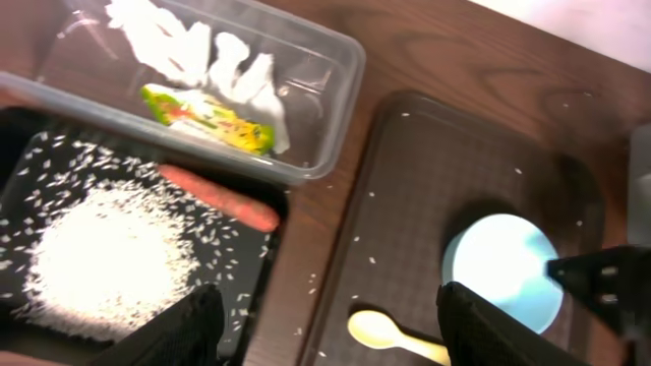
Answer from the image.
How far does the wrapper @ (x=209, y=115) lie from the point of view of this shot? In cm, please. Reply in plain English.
The distance between the lens and the wrapper @ (x=209, y=115) is 29.6 cm.
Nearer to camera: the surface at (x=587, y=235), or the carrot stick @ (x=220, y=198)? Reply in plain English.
In this photo, of the surface at (x=587, y=235) and the carrot stick @ (x=220, y=198), the one closer to the camera is the carrot stick @ (x=220, y=198).
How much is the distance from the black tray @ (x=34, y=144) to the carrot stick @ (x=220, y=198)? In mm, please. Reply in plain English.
In the real scene, the black tray @ (x=34, y=144) and the carrot stick @ (x=220, y=198) are separated by 188 mm, point to point.
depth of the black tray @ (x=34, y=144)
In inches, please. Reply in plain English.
The distance from the camera to the black tray @ (x=34, y=144) is 12.4 in.
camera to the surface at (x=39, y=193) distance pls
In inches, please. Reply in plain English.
The surface at (x=39, y=193) lies at roughly 12.1 in from the camera.
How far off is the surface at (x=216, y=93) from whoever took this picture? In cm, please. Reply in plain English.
From the viewpoint of this photo, the surface at (x=216, y=93) is 33.4 cm away.
